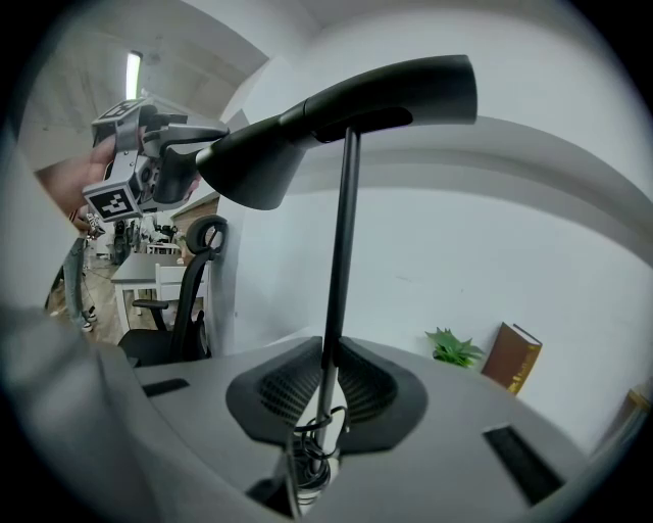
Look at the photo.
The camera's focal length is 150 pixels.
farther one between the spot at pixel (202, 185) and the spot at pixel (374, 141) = spot at pixel (202, 185)
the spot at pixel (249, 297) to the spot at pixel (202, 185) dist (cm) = 152
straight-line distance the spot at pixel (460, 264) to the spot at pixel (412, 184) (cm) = 28
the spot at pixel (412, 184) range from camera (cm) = 42
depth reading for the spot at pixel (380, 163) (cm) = 48
